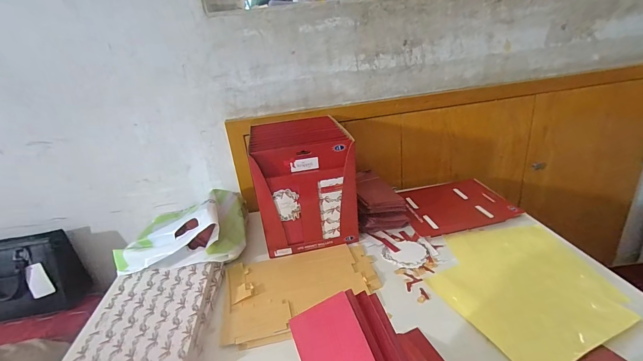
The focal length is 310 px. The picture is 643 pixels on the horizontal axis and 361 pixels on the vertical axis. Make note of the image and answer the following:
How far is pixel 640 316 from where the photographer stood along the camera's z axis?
45.8 cm

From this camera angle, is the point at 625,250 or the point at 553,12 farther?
the point at 625,250

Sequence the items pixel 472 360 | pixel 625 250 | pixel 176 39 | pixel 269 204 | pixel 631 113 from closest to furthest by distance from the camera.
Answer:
pixel 472 360 → pixel 269 204 → pixel 176 39 → pixel 631 113 → pixel 625 250

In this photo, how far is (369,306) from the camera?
0.999ft

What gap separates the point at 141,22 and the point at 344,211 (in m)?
0.614

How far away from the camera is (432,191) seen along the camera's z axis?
0.846 metres

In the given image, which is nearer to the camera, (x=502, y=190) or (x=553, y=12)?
(x=553, y=12)

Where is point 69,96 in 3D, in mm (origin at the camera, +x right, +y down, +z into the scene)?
(-606, -203, 745)

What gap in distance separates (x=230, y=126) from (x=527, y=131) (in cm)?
85.1

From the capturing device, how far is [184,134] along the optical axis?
802 mm

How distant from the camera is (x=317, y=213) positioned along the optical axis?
646 millimetres

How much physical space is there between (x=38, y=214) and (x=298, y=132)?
2.389 ft

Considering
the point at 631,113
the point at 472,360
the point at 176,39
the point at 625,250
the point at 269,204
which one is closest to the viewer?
the point at 472,360

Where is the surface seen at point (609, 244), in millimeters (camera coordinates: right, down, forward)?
(1047, 233, 1127)

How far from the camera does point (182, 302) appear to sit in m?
0.542

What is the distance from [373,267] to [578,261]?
0.371 m

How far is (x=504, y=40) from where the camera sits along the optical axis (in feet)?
2.760

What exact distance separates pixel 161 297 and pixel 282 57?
1.926ft

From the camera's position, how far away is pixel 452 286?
545 millimetres

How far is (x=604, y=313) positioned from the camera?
0.463m

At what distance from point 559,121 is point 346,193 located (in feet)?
2.682

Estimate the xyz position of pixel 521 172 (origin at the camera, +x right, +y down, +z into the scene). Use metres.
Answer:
(0.631, -0.026, 0.978)
